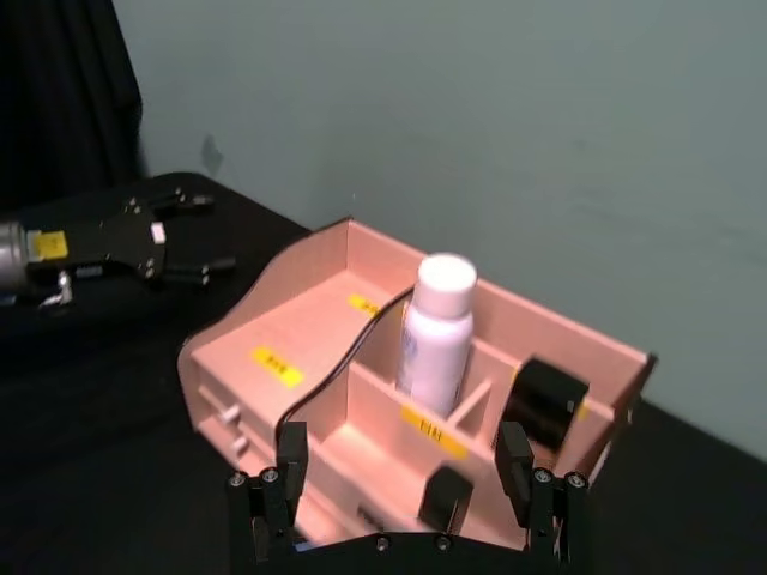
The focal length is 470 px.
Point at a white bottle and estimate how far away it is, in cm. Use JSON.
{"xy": [438, 330], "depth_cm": 27.9}
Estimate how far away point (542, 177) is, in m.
0.46
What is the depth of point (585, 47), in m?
0.39
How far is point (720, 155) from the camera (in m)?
0.36
